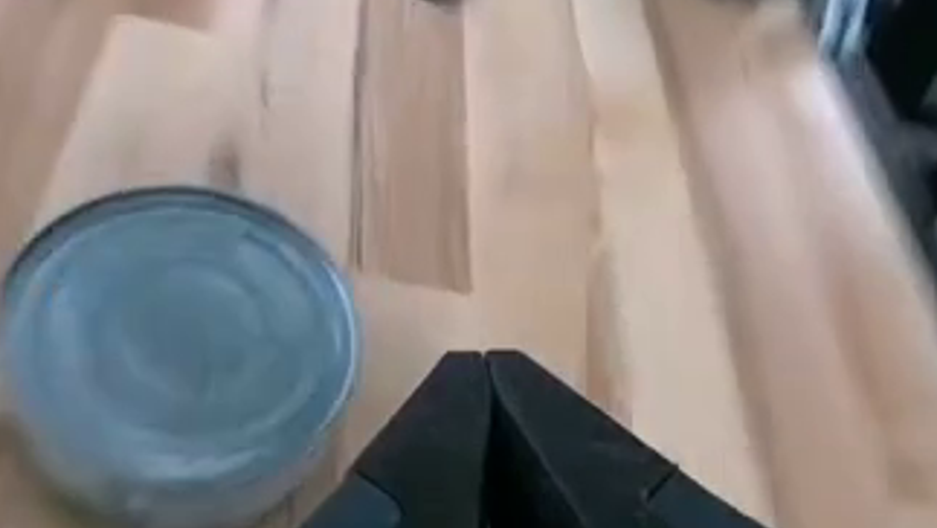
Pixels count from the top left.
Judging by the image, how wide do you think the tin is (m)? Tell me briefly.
The width of the tin is 0.083 metres.
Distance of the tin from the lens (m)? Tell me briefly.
From the lens, the tin is about 0.220 metres away.
